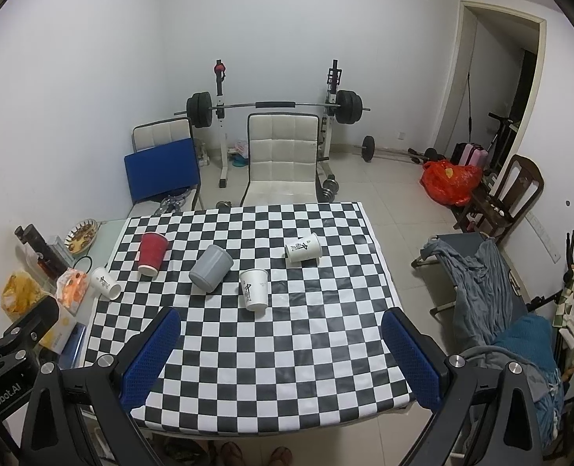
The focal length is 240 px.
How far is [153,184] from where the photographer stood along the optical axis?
1294 millimetres

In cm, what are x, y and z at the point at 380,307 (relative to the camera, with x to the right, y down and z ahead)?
(25.1, 19.8, 59.3)

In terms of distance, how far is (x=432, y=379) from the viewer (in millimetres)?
61

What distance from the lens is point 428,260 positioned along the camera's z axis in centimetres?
157.1

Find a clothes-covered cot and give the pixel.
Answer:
(490, 287)

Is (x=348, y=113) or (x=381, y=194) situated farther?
(x=381, y=194)

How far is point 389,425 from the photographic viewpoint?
86.2 cm

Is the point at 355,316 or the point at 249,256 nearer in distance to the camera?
the point at 355,316

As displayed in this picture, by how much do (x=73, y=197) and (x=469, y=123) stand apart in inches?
154.11

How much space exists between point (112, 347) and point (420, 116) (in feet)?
10.793

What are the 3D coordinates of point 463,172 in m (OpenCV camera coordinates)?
(1.699, -0.591, 1.837)

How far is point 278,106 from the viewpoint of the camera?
1837mm

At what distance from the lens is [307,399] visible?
43.4 centimetres

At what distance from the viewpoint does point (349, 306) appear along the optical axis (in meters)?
0.596

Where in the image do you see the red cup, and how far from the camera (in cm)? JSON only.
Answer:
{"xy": [152, 254], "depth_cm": 61.0}

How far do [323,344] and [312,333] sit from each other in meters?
0.039

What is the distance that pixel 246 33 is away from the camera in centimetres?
158.3

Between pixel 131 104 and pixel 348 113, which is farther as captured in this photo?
pixel 348 113

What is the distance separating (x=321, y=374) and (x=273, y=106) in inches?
76.51
